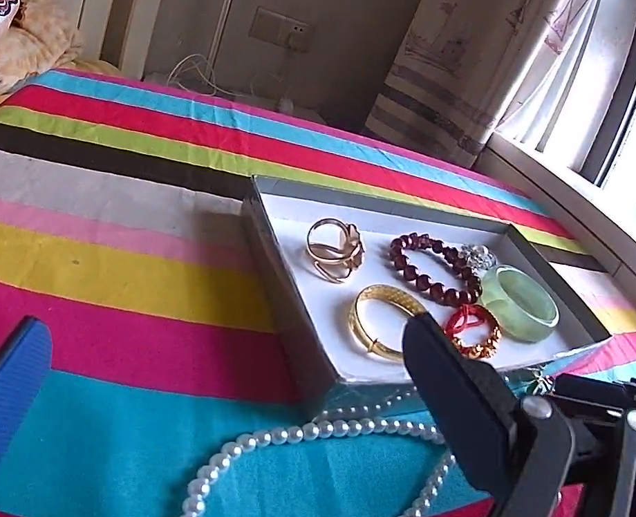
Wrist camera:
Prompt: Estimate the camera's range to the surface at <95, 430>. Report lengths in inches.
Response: 5.4 inches

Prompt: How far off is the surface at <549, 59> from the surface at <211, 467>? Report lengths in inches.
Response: 37.3 inches

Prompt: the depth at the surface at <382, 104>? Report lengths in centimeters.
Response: 102.2 centimeters

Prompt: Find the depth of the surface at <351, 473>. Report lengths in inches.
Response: 6.7 inches

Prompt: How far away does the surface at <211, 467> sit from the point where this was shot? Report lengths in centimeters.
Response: 14.2 centimeters

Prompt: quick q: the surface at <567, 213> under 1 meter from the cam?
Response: Yes

